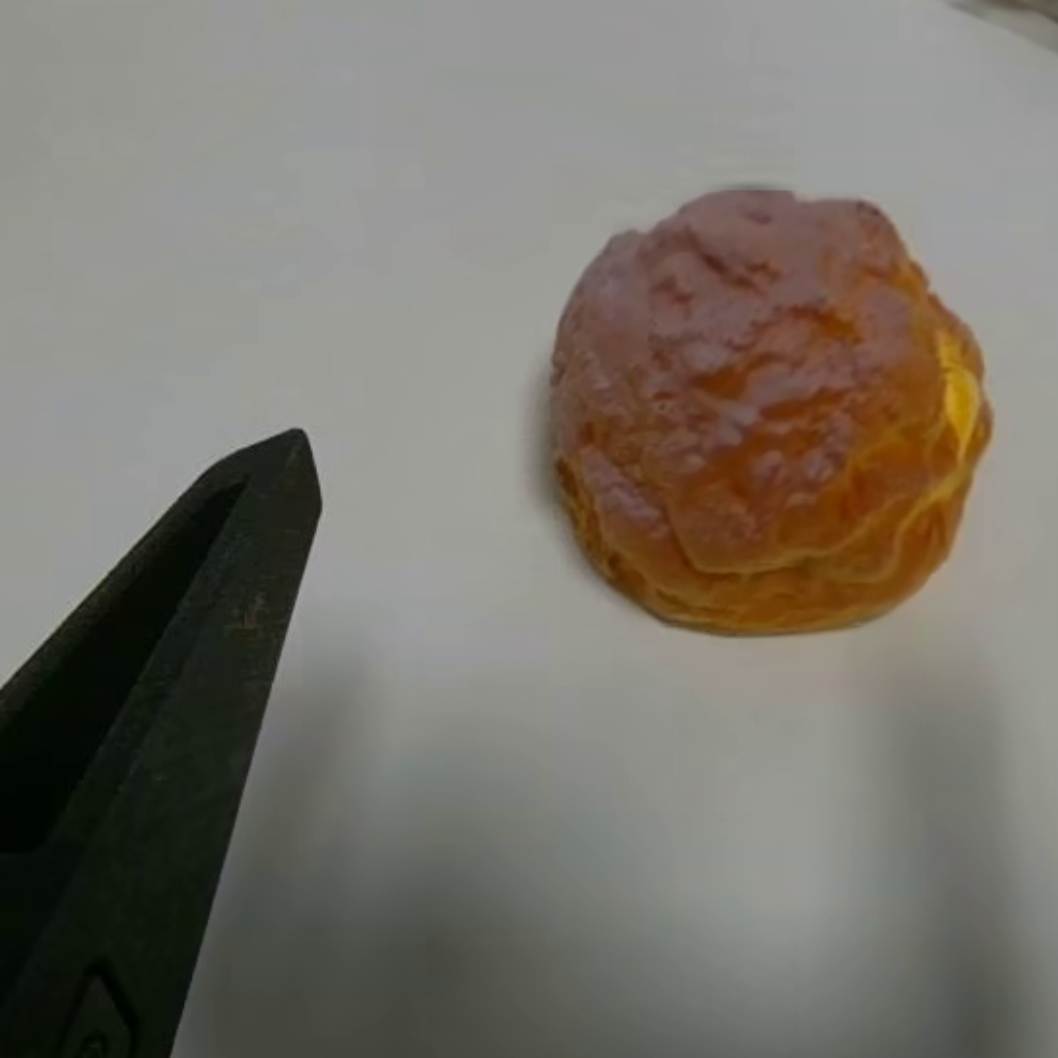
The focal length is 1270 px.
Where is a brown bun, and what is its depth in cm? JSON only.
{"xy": [773, 416], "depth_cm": 18.1}
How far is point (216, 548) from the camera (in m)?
0.106
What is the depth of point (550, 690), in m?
0.212
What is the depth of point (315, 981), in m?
0.181
